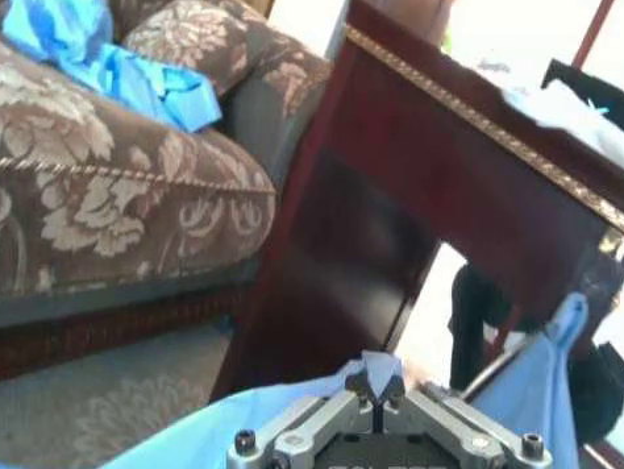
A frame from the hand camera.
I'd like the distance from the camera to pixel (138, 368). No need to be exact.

Around 45 inches

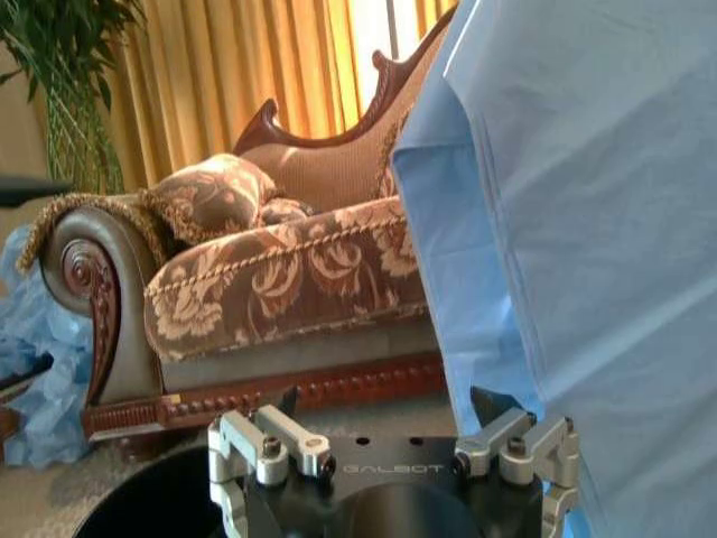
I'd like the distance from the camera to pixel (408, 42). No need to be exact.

Around 92 inches

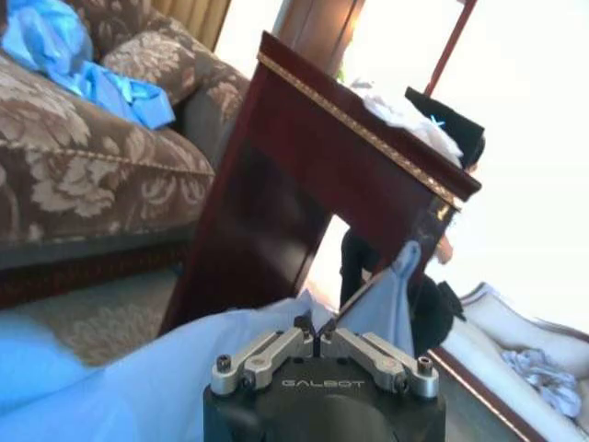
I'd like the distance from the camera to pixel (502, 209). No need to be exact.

Around 98 inches

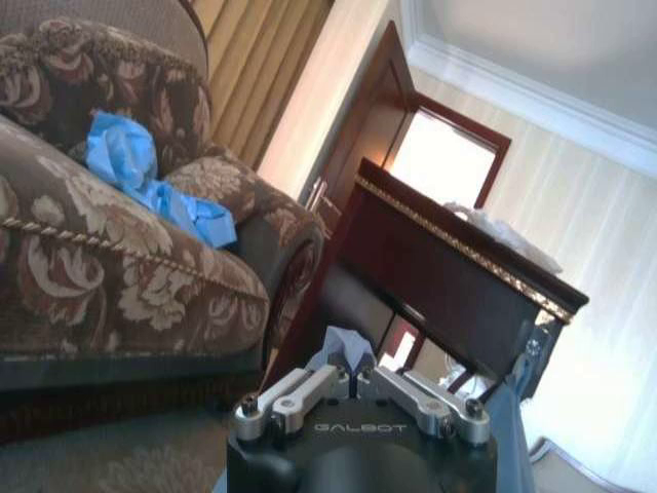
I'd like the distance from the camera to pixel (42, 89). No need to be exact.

Around 38 inches

